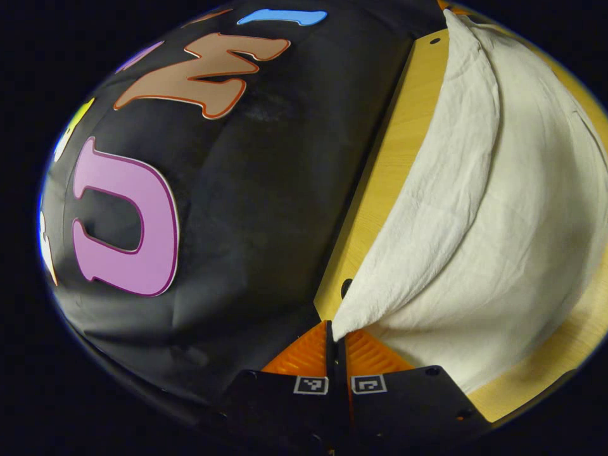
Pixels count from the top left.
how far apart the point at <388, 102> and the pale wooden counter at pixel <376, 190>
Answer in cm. 27.3 centimetres or so.
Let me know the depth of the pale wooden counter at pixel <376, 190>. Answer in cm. Roughly 38.4 centimetres.
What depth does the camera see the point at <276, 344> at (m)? Its depth is about 0.430 metres.
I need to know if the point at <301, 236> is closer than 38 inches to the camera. Yes
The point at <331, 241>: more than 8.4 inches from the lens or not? Yes
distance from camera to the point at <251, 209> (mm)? The point at <251, 209> sits about 344 millimetres away.
